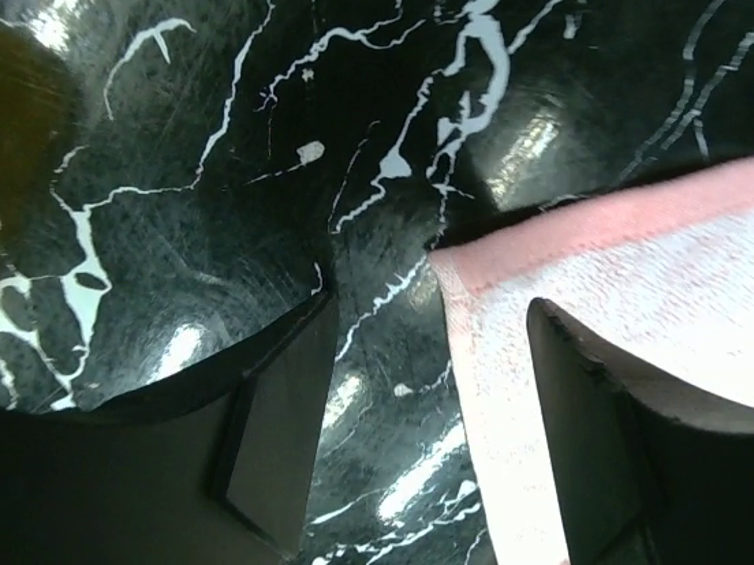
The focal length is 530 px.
[INFO] L/R offset from the fingertips to the pink towel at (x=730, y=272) (cm; count right as positive): +10
[INFO] forward distance from fingertips along the gripper's axis to the pink towel (cm): 3
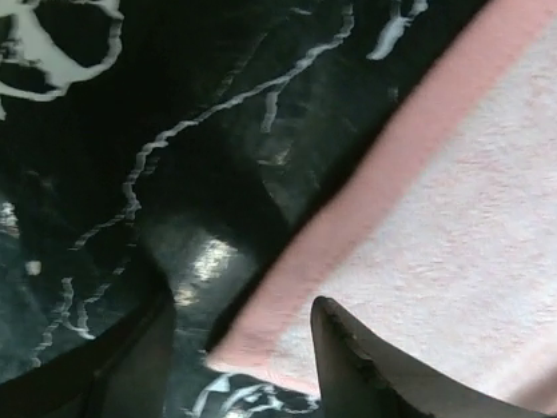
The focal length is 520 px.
[INFO] L/R offset from the fingertips to the towel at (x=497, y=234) (cm; use signs: + is right): +9
[INFO] forward distance from fingertips along the gripper's axis to the towel (cm): 4
